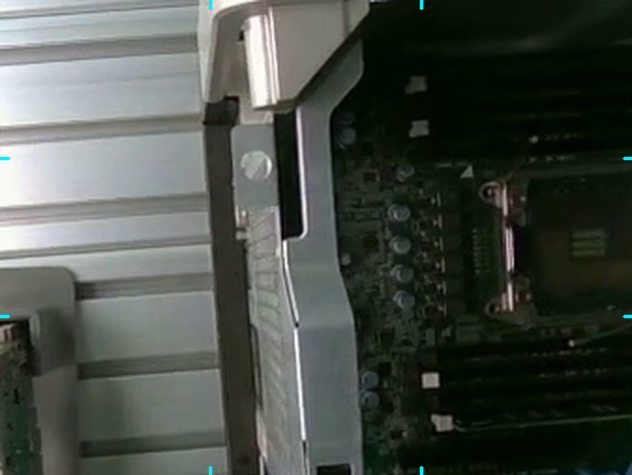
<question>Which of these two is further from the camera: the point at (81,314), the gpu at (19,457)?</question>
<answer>the point at (81,314)</answer>
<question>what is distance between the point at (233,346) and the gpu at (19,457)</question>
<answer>11.1 cm</answer>
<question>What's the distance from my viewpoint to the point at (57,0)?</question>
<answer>36.1 cm</answer>
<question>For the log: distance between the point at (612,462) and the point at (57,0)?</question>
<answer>35.5 cm</answer>
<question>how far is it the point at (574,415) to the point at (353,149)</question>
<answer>16.0 cm</answer>
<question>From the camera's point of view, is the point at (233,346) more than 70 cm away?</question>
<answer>no</answer>
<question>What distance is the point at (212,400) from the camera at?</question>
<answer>36.4 cm</answer>
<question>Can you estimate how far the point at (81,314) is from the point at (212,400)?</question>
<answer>7.9 cm</answer>
